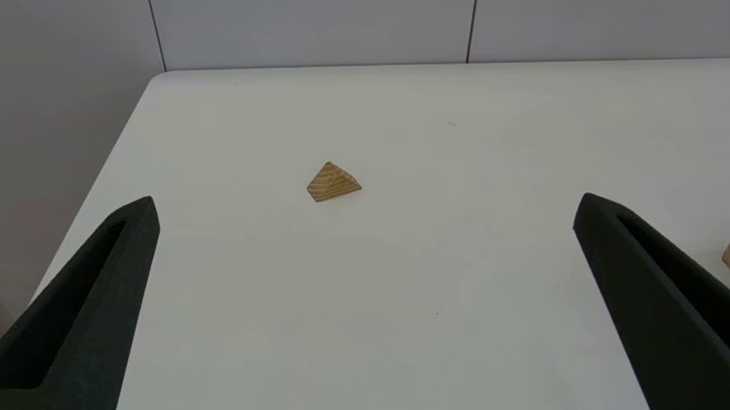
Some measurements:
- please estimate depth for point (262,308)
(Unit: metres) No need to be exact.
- 0.41 m
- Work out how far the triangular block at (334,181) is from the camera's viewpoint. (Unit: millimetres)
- 531 mm
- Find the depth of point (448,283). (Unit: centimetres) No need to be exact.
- 44 cm
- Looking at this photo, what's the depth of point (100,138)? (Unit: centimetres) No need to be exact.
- 79 cm
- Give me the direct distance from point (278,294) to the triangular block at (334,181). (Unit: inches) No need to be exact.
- 6 in
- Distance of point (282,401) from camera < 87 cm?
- yes
